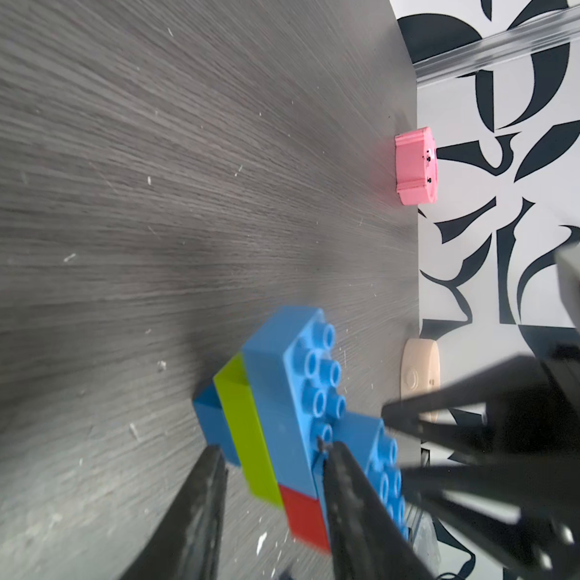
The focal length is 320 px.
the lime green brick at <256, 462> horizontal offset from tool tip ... 5 millimetres to the left
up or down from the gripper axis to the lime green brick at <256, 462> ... down
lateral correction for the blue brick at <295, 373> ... 8 millimetres to the right
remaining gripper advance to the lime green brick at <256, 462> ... 20 millimetres
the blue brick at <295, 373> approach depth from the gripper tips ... 19 millimetres
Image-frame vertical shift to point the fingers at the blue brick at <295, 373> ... up
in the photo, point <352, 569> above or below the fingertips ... below
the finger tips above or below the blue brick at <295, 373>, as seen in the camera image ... below
